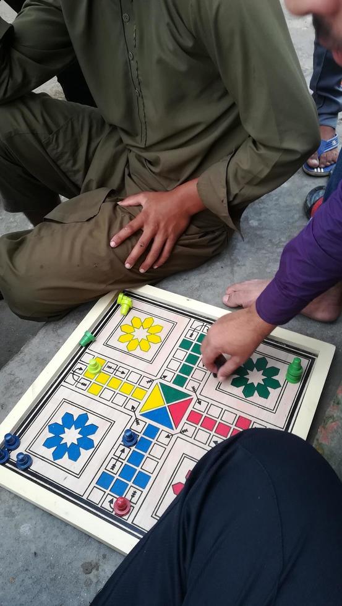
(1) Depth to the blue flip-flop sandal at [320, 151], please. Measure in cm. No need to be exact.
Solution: It's roughly 208 cm from the lens.
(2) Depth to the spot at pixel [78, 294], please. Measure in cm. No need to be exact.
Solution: It's roughly 175 cm from the lens.
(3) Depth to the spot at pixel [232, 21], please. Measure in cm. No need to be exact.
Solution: It's roughly 138 cm from the lens.
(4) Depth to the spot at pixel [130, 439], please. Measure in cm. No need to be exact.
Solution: It's roughly 147 cm from the lens.
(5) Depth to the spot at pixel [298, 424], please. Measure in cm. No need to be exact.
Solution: It's roughly 146 cm from the lens.
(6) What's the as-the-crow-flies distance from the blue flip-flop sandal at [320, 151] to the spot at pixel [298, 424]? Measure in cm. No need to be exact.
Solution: 99 cm or so.
